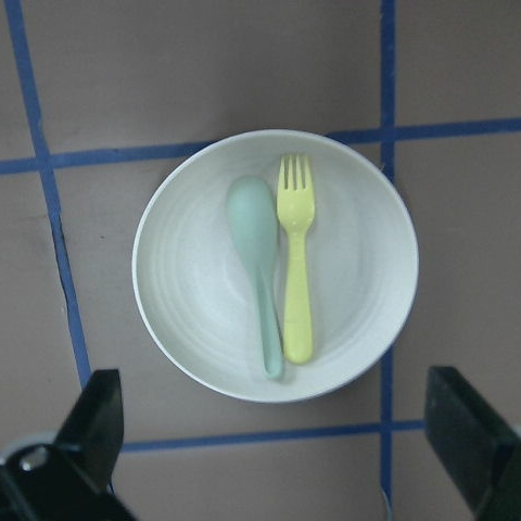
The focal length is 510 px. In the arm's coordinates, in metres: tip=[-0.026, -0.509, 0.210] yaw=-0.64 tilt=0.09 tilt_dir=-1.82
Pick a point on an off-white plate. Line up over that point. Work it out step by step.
Off-white plate: pixel (195, 301)
Where the gripper would land: (249, 231)
Offset right in the picture ≈ -0.040 m
Offset up in the picture ≈ -0.055 m
Picture right, in the arm's axes = (cos(yaw), sin(yaw)) = (cos(-0.64), sin(-0.64)) = (0.802, -0.597)
Picture up, in the arm's axes = (-sin(yaw), cos(yaw)) = (0.597, 0.802)
Move = offset right × picture right + offset up × picture up = -0.040 × (0.802, -0.597) + (-0.055) × (0.597, 0.802) = (-0.065, -0.020) m
Target = tip + move = (-0.026, -0.509) + (-0.065, -0.020) = (-0.091, -0.529) m
Length of the move = √((-0.065)² + (-0.020)²) = 0.068 m
Lined up before moving (within 0.02 m)? 0.068 ≥ 0.02, so no
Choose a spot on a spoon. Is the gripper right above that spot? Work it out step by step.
Spoon: pixel (251, 208)
Where the gripper would land: (249, 231)
Offset right in the picture ≈ 0.002 m
Offset up in the picture ≈ 0.016 m
Picture right, in the arm's axes = (cos(yaw), sin(yaw)) = (cos(-0.64), sin(-0.64)) = (0.802, -0.597)
Picture up, in the arm's axes = (-sin(yaw), cos(yaw)) = (0.597, 0.802)
Move = offset right × picture right + offset up × picture up = 0.002 × (0.802, -0.597) + 0.016 × (0.597, 0.802) = (0.011, 0.012) m
Target = tip + move = (-0.026, -0.509) + (0.011, 0.012) = (-0.015, -0.497) m
Length of the move = √(0.011² + 0.012²) = 0.016 m
Lined up (within 0.02 m)? 0.016 < 0.02, so yes
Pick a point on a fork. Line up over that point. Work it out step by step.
Fork: pixel (294, 194)
Where the gripper would land: (249, 231)
Offset right in the picture ≈ 0.031 m
Offset up in the picture ≈ 0.025 m
Picture right, in the arm's axes = (cos(yaw), sin(yaw)) = (cos(-0.64), sin(-0.64)) = (0.802, -0.597)
Picture up, in the arm's axes = (-sin(yaw), cos(yaw)) = (0.597, 0.802)
Move = offset right × picture right + offset up × picture up = 0.031 × (0.802, -0.597) + 0.025 × (0.597, 0.802) = (0.040, 0.002) m
Target = tip + move = (-0.026, -0.509) + (0.040, 0.002) = (0.014, -0.507) m
Length of the move = √(0.040² + 0.002²) = 0.040 m
Lined up before moving (within 0.02 m)? 0.040 ≥ 0.02, so no
